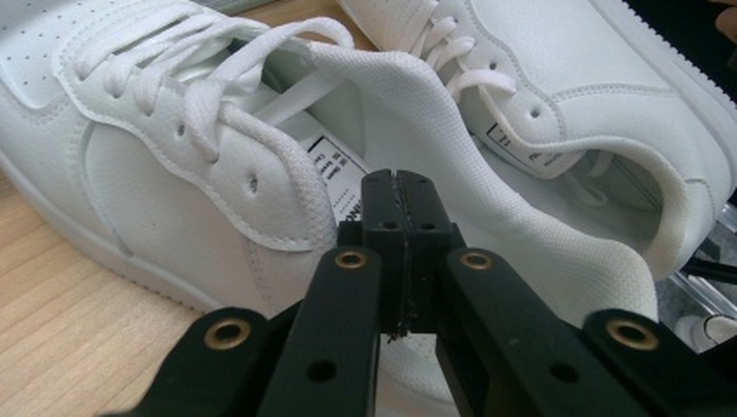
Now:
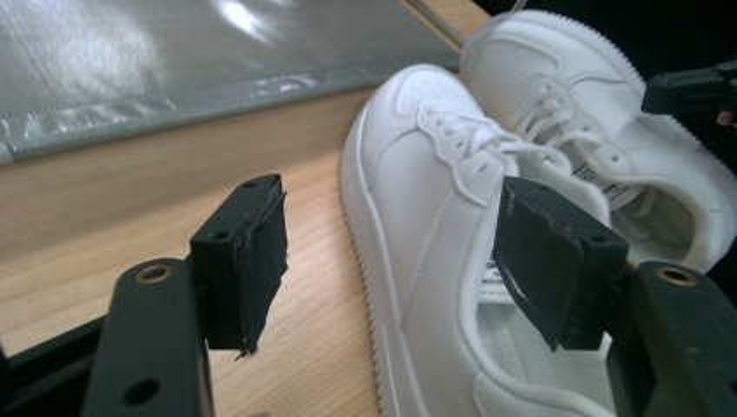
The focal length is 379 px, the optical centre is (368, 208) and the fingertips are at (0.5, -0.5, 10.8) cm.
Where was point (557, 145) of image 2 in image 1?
[455, 93]
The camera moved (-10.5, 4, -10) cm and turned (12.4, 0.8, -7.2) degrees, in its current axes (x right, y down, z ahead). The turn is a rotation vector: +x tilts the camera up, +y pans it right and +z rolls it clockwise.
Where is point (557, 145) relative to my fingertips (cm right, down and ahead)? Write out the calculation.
In image 1: (455, 93)
Lens distortion: small
Corrected for the turn = (455, 93) rotated by (-12.4, -0.8, 7.2) degrees = (454, 189)
Disparity in x = 454 − 557 = -103 px
Pixels from centre = 454 − 368 = 86 px
Depth = (focal length × move right − pixels from centre × move ahead) ÷ disparity = (379 × (-10.5) − 86 × (-10)) ÷ (-103) = (-3979.5 − (-860)) ÷ (-103) = -3119.5 ÷ (-103) = 30.3 cm
Right of the camera = (x − centre x) × depth ÷ focal length = (557 − 368) × 30.3 ÷ 379 = 15.1 cm
Down from the camera = (y − centre y) × depth ÷ focal length = (145 − 208) × 30.3 ÷ 379 = -5.0 cm
Offset = (right, down, depth) − fingertips = (15.1, -5.0, 30.3) − (0.5, -0.5, 10.8) = (14.6, -4.5, 19.5) cm
If I closed now, would that point be between the fingertips? no
